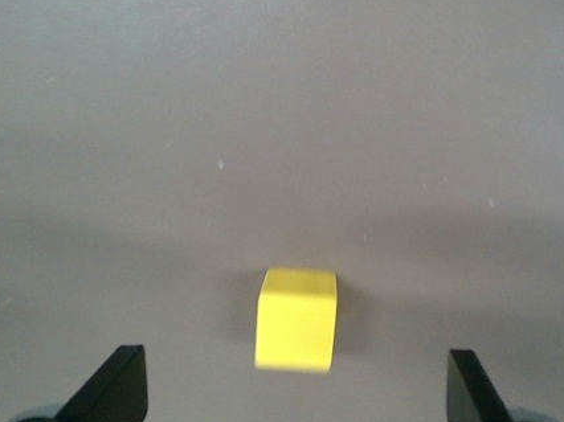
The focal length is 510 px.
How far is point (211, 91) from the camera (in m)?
0.351
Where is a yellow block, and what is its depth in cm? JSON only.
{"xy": [298, 298], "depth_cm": 31.9}
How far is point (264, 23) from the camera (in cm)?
34.3
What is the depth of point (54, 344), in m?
0.384
